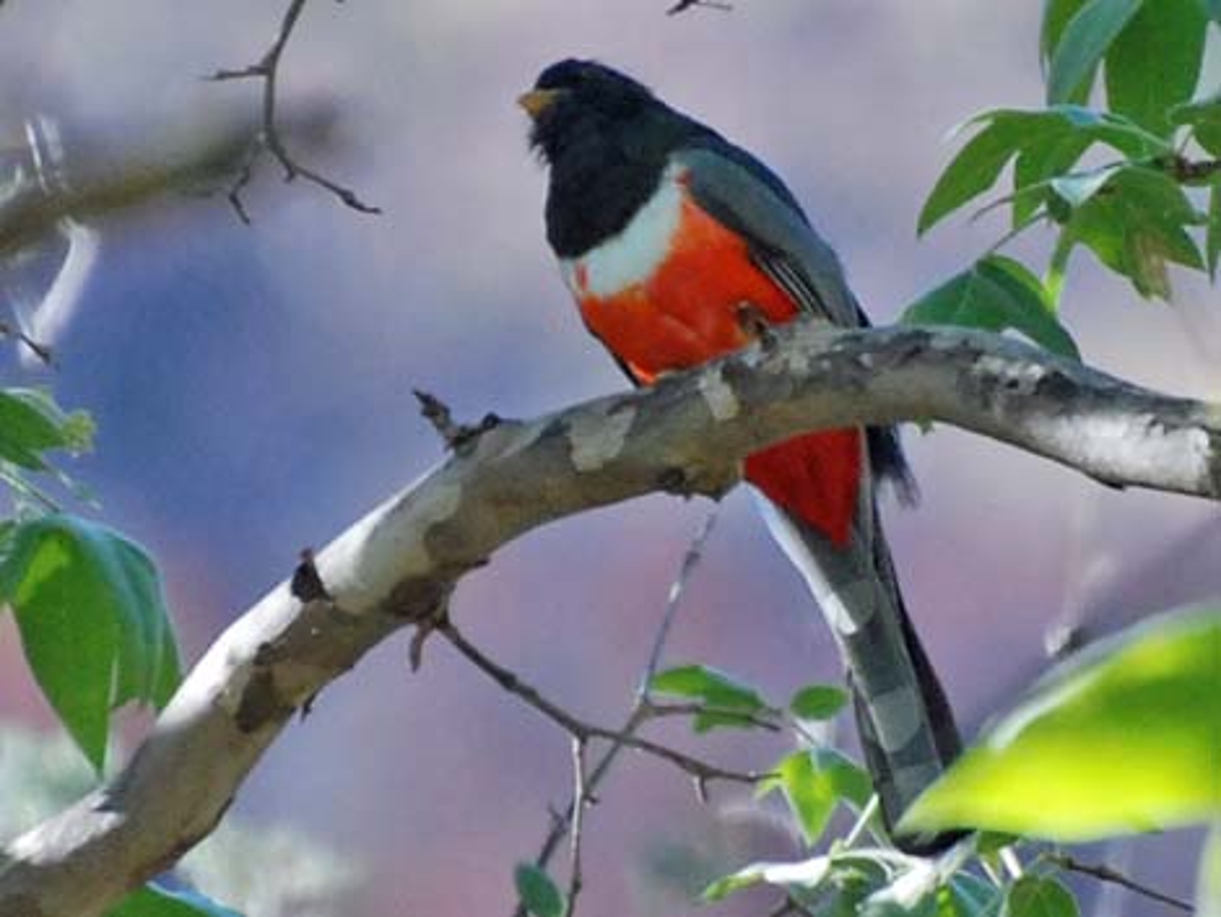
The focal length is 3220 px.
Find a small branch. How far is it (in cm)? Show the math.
Position in the image: (591, 728)
Endpoints: (437, 629), (754, 783)
Apparent size = √((754 − 437)² + (783 − 629)²) = 352 px
True size ≈ 10.2 cm
Depth = focal length × true size / apparent size = 3220 × 10.2 / 352 = 93.3 cm
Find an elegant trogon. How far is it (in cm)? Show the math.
Position in the image: (700, 302)
Endpoints: (583, 61), (941, 840)
Apparent size = √((941 − 583)² + (840 − 61)²) = 857 px
True size ≈ 30.4 cm
Depth = focal length × true size / apparent size = 3220 × 30.4 / 857 = 114.2 cm
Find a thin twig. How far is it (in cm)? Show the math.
Position in the image: (640, 694)
Endpoints: (520, 913), (718, 507)
Apparent size = √((718 − 520)² + (913 − 507)²) = 452 px
True size ≈ 13.9 cm
Depth = focal length × true size / apparent size = 3220 × 13.9 / 452 = 99.0 cm
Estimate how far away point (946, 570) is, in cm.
134.7
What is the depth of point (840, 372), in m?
0.809
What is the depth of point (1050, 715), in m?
0.479
